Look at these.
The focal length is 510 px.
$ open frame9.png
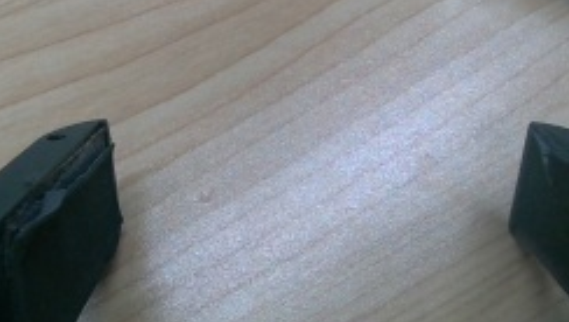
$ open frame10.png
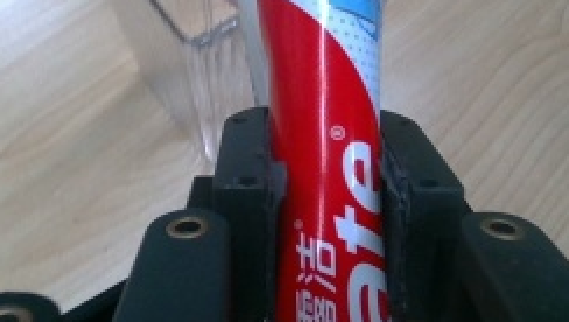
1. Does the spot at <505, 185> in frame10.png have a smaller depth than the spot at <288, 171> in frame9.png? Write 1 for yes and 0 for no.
0
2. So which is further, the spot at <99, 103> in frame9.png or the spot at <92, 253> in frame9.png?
the spot at <99, 103> in frame9.png
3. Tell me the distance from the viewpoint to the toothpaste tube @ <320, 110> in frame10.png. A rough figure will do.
approx. 9cm
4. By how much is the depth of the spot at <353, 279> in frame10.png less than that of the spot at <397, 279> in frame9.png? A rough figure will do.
2cm
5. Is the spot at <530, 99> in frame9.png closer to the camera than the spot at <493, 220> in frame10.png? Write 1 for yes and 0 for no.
0
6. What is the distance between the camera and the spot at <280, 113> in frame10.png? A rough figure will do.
approx. 9cm
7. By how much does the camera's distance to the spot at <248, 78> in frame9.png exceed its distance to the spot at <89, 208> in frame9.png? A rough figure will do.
approx. 4cm
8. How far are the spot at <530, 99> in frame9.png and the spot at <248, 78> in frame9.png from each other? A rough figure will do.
approx. 7cm
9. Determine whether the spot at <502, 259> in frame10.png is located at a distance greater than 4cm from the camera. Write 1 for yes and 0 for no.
1
